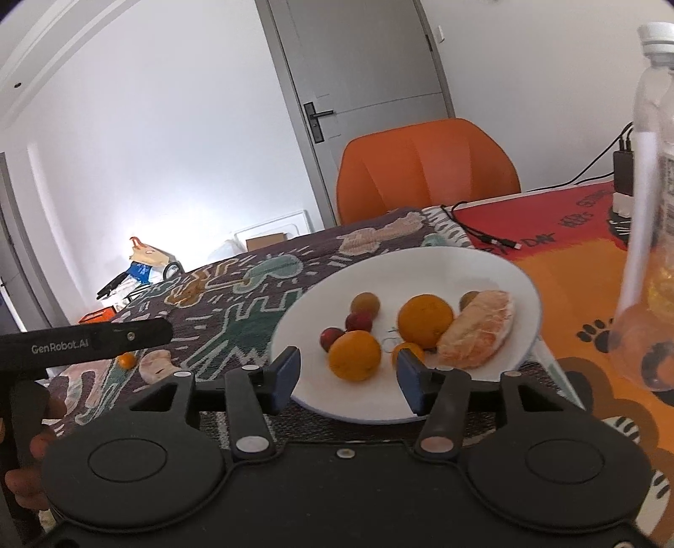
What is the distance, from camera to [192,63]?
4.501ft

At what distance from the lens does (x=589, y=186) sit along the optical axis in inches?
18.79

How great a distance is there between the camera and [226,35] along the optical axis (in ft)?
4.300

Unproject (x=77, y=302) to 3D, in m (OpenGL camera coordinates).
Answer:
(-2.362, -0.214, -2.014)

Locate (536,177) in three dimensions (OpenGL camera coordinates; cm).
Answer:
(70.2, 37.1, -96.2)

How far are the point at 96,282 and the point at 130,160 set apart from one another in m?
1.089

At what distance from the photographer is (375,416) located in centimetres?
15.6

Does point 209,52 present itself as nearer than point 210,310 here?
No

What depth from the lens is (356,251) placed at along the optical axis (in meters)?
0.447

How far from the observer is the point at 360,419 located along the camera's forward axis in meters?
0.153

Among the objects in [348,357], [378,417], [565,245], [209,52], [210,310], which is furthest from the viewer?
[209,52]

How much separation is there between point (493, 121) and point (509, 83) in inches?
10.65

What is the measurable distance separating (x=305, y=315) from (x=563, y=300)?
0.244 metres

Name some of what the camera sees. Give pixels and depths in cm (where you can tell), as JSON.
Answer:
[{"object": "white plate", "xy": [497, 270], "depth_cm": 24.5}, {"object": "clear plastic bottle", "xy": [649, 236]}]

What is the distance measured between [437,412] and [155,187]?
2142 millimetres

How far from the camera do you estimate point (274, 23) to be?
129.5 centimetres

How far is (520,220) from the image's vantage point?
0.423m

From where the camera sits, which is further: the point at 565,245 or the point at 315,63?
the point at 315,63
